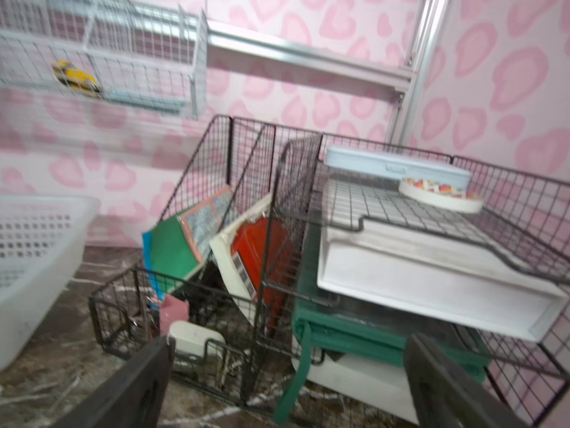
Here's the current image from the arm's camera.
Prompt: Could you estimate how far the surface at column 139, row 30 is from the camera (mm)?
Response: 374 mm

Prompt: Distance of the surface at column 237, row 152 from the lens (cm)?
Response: 49.1 cm

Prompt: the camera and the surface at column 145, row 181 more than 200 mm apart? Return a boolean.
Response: True

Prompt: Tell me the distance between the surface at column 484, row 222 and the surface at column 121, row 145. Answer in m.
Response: 0.569 m

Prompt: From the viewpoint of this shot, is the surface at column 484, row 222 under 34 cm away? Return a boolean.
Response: True

